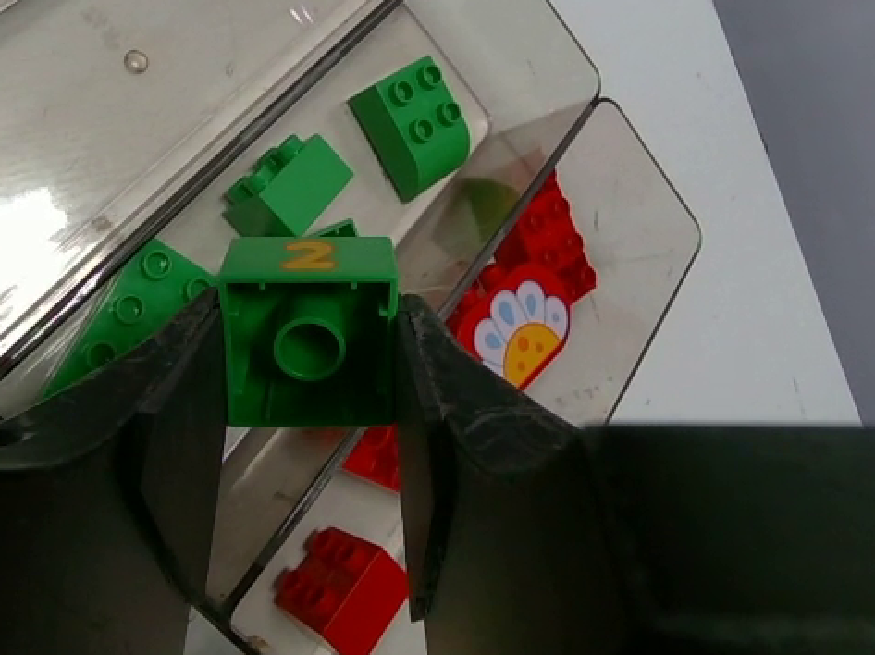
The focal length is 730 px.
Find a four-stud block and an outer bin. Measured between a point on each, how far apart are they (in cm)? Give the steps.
Four-stud block: at (409, 124), depth ≈ 27.5 cm
Outer bin: at (132, 17), depth ≈ 24.8 cm
Gap in the image plane ≈ 10.3 cm
Depth gap = 27.5 - 24.8 = 2.7 cm
Distance = √(gap in the image plane² + depth gap²) = √(10.3² + 2.7²) = 10.6 cm
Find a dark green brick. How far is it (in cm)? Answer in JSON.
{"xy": [311, 304], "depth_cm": 13.3}
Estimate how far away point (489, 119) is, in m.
0.326
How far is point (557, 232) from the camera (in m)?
0.303
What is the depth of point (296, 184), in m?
0.233
